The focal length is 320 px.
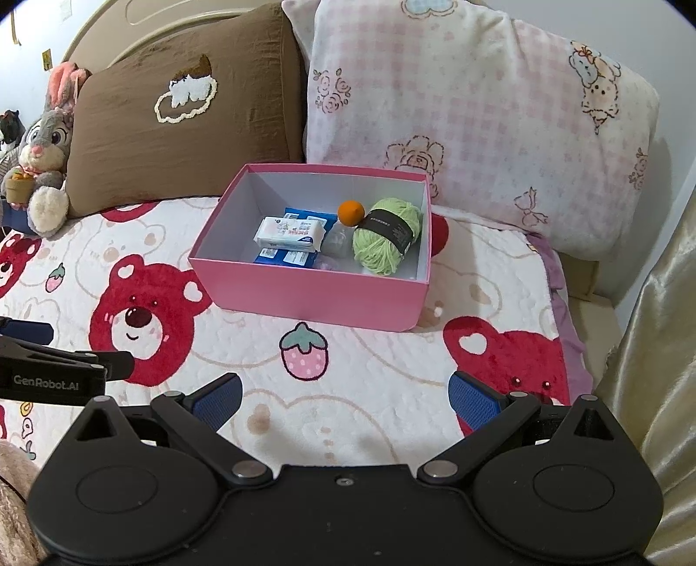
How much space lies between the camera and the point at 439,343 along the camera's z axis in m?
0.41

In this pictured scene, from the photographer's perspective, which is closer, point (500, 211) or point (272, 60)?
point (272, 60)

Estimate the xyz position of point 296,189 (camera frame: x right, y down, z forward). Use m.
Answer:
(-0.079, -0.182, 0.503)

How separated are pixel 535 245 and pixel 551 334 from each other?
0.602 ft

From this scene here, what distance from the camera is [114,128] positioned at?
0.49 meters

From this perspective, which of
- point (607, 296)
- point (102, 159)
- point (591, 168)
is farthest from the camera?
point (607, 296)

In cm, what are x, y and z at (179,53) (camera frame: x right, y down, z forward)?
(-31.3, -47.2, 41.9)

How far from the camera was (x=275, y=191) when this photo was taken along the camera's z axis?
51.0 centimetres

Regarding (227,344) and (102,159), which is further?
(102,159)

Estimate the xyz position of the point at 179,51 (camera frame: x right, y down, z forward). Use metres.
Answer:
(-0.314, -0.477, 0.419)

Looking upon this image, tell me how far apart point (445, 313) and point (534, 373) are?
15.1 centimetres

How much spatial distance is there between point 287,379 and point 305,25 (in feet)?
1.79

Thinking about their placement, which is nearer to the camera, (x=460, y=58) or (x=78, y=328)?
(x=460, y=58)

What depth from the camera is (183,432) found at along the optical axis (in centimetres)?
6.7

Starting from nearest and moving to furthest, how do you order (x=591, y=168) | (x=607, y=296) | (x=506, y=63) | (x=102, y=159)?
(x=506, y=63) < (x=591, y=168) < (x=102, y=159) < (x=607, y=296)

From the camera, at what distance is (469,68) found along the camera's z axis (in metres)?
0.36

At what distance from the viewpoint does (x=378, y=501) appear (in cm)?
4.9

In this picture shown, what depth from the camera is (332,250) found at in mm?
481

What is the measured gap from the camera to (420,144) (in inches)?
18.28

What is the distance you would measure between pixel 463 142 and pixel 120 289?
0.62 meters

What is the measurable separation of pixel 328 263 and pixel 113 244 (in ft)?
1.53

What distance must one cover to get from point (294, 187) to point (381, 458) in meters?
0.41

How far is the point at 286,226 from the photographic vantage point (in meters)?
0.42
